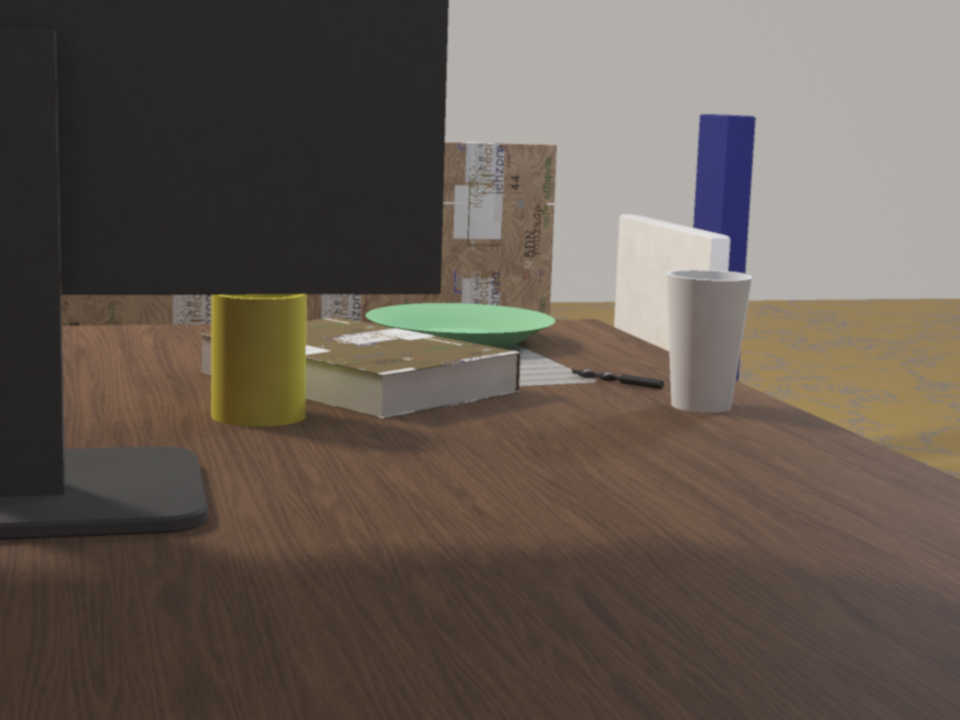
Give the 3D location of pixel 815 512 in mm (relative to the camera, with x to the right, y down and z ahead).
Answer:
(211, 96, 907)

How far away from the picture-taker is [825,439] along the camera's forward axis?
3.630 feet

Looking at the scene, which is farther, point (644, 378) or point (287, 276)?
point (644, 378)

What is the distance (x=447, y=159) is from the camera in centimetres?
179.1

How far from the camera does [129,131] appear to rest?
853mm

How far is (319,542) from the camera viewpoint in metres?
0.81

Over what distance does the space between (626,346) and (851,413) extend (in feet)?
9.08

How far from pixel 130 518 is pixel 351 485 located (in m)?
0.17

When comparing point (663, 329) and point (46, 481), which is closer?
point (46, 481)

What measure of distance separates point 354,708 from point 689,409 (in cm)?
64.3

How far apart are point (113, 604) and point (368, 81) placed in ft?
1.17

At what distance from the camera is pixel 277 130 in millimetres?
873

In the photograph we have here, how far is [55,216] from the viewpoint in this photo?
32.53 inches

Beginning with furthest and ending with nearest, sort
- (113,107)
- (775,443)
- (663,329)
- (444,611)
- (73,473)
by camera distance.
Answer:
(663,329)
(775,443)
(73,473)
(113,107)
(444,611)

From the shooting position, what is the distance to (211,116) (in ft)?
2.83

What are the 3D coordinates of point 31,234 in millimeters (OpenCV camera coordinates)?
(-257, -72, 825)

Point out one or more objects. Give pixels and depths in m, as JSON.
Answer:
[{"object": "mug", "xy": [258, 359], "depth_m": 1.078}]

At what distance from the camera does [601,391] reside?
1.26 metres
